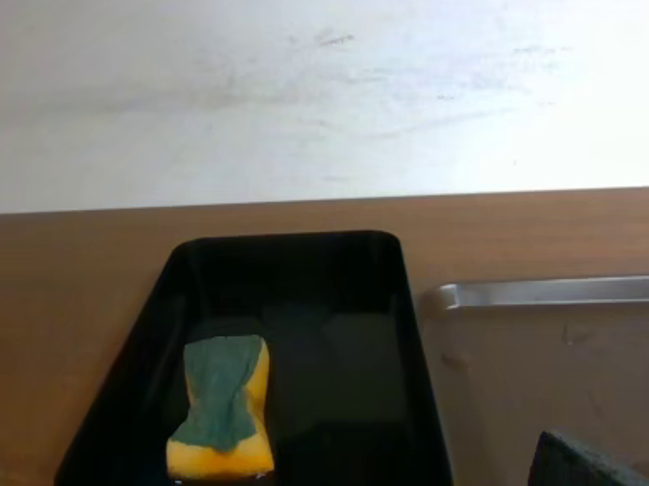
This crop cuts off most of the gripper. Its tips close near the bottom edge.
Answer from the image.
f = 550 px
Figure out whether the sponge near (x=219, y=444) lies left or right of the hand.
left
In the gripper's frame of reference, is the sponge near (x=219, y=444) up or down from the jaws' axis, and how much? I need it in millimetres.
down: 134 mm
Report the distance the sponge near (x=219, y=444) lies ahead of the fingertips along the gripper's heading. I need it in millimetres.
145 mm
